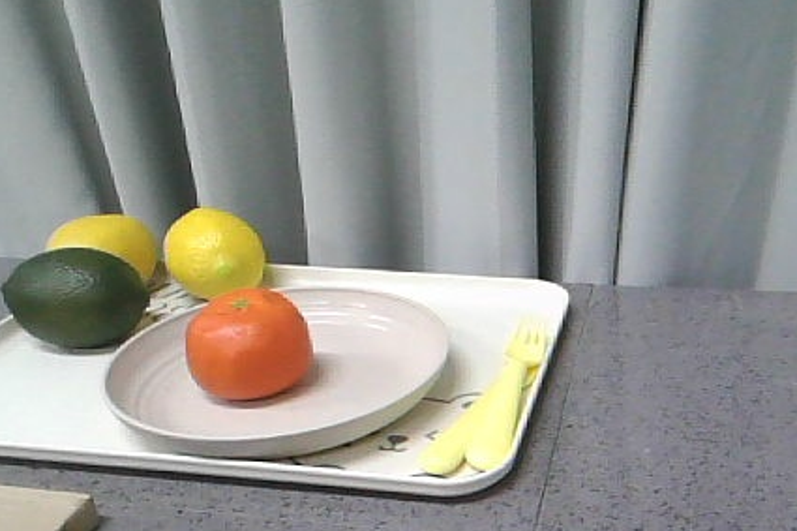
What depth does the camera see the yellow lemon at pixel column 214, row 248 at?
about 64.1 cm
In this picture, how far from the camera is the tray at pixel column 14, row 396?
about 56.7 cm
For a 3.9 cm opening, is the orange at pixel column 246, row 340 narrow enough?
no
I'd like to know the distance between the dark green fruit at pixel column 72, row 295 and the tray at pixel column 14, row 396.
about 7.0 cm
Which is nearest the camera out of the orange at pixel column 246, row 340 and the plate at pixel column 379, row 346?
the orange
